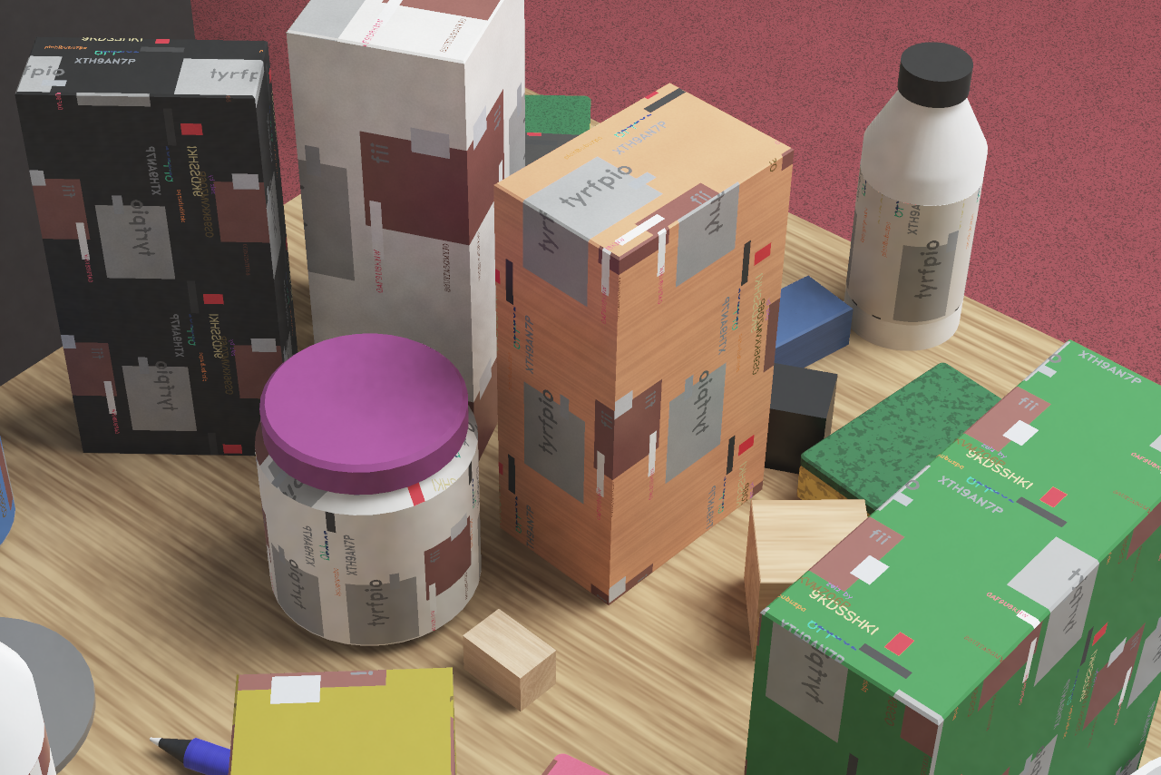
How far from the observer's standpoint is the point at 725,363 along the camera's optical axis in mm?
825

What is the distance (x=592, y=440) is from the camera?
80.1cm

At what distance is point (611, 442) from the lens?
2.601 feet

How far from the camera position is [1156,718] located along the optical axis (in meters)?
0.811

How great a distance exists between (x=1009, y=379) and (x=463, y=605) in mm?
276

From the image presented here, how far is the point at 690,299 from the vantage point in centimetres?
78.4

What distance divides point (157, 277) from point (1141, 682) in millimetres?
402

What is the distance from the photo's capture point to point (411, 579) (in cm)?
80.7

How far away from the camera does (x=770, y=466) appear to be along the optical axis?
90.9cm

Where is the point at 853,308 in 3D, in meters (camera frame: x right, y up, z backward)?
(0.122, 0.036, -0.972)

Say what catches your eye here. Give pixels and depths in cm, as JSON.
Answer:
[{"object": "jar", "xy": [369, 489], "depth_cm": 77.6}]

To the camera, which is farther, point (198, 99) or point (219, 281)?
point (219, 281)

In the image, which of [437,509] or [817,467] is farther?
[817,467]

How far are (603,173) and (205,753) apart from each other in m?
0.252

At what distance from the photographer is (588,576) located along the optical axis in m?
0.850

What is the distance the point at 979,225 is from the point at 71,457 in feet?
4.264

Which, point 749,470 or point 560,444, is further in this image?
point 749,470

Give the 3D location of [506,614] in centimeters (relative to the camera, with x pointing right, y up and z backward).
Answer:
(-2.8, -8.6, -82.1)
